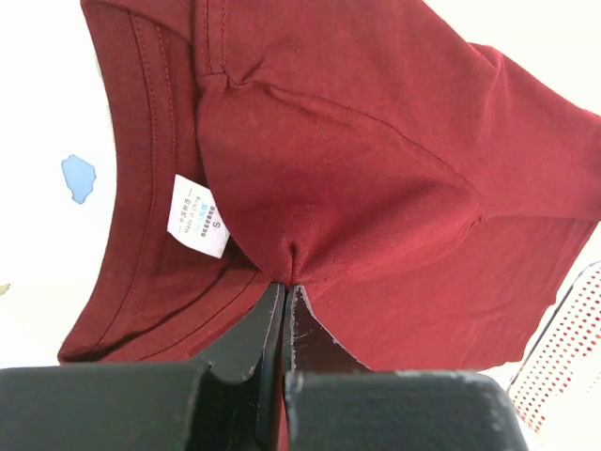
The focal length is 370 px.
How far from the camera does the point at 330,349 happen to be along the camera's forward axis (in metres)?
0.082

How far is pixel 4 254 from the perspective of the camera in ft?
0.505

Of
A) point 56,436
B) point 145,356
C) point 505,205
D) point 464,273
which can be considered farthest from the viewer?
point 464,273

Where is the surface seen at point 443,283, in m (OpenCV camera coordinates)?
(0.135, 0.054, 0.359)

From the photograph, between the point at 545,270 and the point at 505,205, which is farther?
the point at 545,270

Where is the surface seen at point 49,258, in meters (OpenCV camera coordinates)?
(-0.117, 0.014, 0.164)

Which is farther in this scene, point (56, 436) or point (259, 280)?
point (259, 280)

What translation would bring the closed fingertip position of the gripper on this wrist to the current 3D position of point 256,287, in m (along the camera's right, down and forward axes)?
(-0.023, 0.012, 0.082)

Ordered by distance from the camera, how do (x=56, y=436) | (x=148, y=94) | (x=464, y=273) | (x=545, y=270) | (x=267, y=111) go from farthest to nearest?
(x=545, y=270) → (x=464, y=273) → (x=267, y=111) → (x=148, y=94) → (x=56, y=436)

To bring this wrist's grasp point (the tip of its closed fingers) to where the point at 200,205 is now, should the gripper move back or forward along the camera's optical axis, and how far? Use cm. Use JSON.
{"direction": "forward", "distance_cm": 4.0}

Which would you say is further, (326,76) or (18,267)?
(326,76)

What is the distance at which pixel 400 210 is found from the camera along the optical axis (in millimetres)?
241

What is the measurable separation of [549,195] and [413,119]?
0.788 ft

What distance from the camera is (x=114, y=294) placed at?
7.40 inches

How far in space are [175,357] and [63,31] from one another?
0.177 meters

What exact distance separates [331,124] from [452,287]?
0.801 ft

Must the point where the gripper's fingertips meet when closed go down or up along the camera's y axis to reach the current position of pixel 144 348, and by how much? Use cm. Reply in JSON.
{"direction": "down", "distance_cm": 4.4}

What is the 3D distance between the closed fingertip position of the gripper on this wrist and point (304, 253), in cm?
4.7

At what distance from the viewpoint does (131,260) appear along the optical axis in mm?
186

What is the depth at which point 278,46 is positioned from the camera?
17.4 centimetres

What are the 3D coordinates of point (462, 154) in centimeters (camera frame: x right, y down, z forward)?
(11.5, -5.5, 26.9)

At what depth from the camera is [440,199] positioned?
0.264 meters

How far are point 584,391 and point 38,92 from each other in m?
0.751

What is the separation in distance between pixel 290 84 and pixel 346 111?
37mm

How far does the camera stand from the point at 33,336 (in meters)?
0.175

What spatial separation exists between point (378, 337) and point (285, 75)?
0.250 meters

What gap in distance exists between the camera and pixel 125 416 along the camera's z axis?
3.0 centimetres
